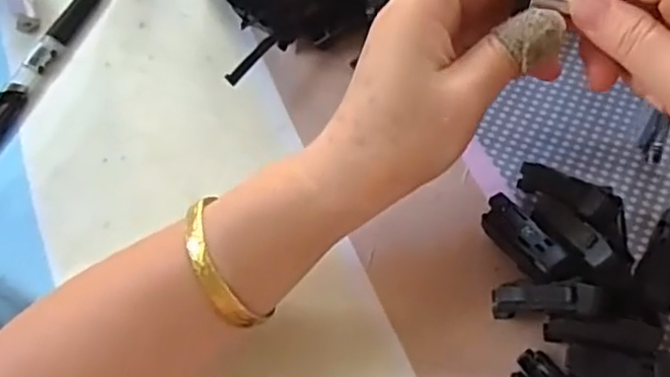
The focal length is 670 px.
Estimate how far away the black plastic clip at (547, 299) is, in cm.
28.7
